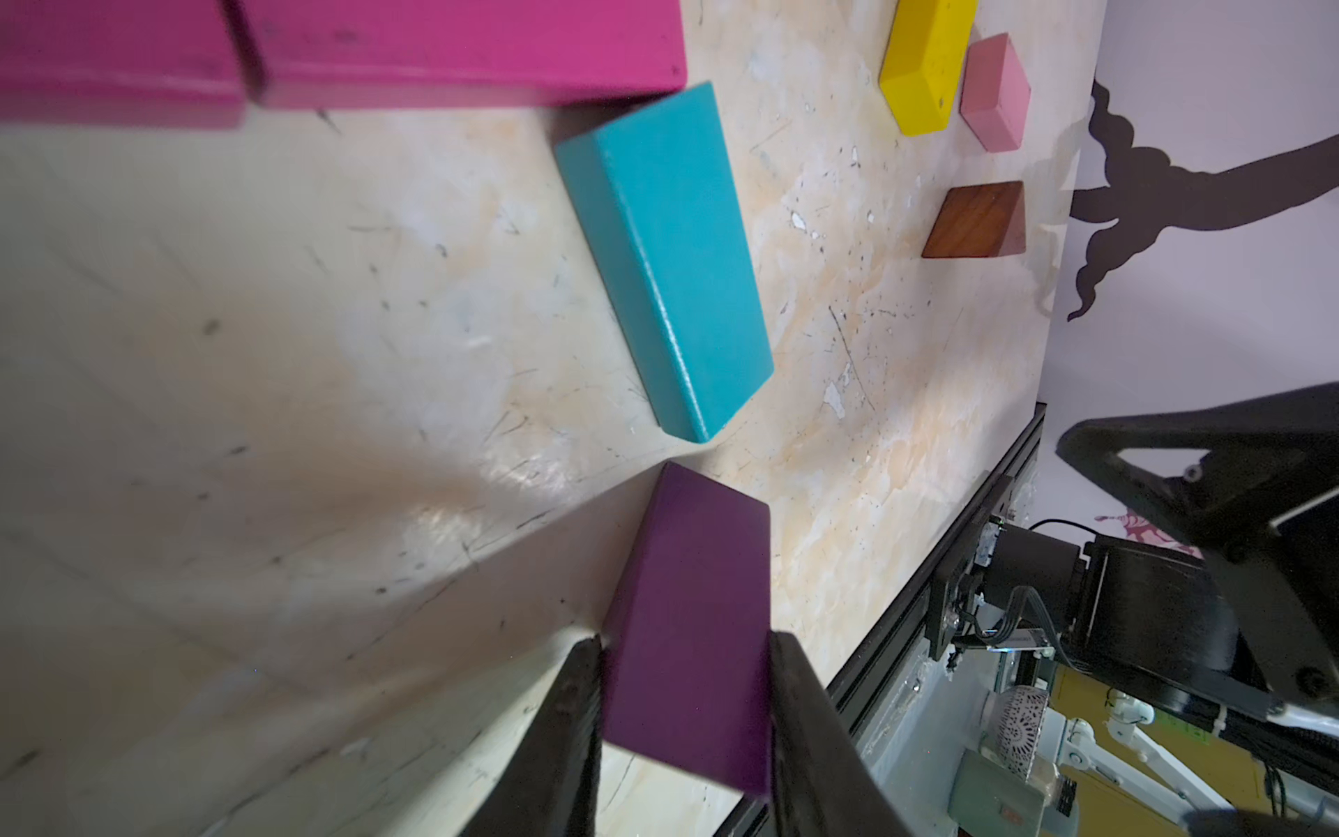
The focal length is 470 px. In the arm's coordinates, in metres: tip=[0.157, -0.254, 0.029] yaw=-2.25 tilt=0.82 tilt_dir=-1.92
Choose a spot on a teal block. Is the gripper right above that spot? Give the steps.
Teal block: pixel (667, 253)
Going straight down, the gripper lands at: (606, 614)
Offset right in the image ~ 0.004 m
Offset up in the image ~ 0.076 m
Image right, in the arm's axes = (cos(yaw), sin(yaw)) = (cos(-2.25), sin(-2.25)) = (-0.628, -0.778)
Image up, in the arm's axes = (-sin(yaw), cos(yaw)) = (0.778, -0.628)
Move = offset right * image right + offset up * image up = 0.004 * (-0.628, -0.778) + 0.076 * (0.778, -0.628) = (0.057, -0.051) m
New position = tip + move = (0.157, -0.254) + (0.057, -0.051) = (0.214, -0.305) m
Length of the move = sqrt(0.057**2 + (-0.051)**2) = 0.076 m
Lined up (within 0.02 m)? 0.076 >= 0.02, so no
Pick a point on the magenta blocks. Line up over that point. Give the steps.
Magenta blocks: pixel (464, 44)
Going straight down, the gripper lands at: (606, 614)
Offset right in the image ~ -0.030 m
Offset up in the image ~ 0.098 m
Image right, in the arm's axes = (cos(yaw), sin(yaw)) = (cos(-2.25), sin(-2.25)) = (-0.628, -0.778)
Image up, in the arm's axes = (-sin(yaw), cos(yaw)) = (0.778, -0.628)
Move = offset right * image right + offset up * image up = -0.030 * (-0.628, -0.778) + 0.098 * (0.778, -0.628) = (0.095, -0.038) m
New position = tip + move = (0.157, -0.254) + (0.095, -0.038) = (0.252, -0.292) m
Length of the move = sqrt(0.095**2 + (-0.038)**2) = 0.102 m
Lined up before moving (within 0.02 m)? 0.102 >= 0.02, so no
